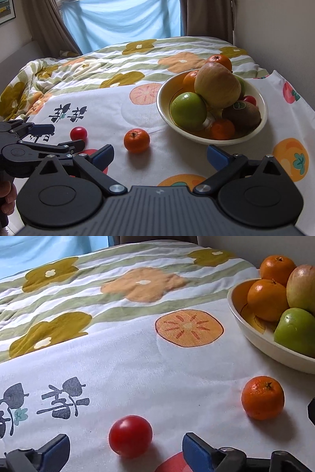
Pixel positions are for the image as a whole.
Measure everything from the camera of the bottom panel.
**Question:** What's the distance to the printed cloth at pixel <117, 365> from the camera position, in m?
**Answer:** ~0.260 m.

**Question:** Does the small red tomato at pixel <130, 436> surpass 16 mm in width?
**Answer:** Yes.

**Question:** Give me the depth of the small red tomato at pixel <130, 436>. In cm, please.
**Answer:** ~17.2 cm.

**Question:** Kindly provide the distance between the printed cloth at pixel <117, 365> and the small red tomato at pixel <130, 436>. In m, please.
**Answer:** ~0.105 m.

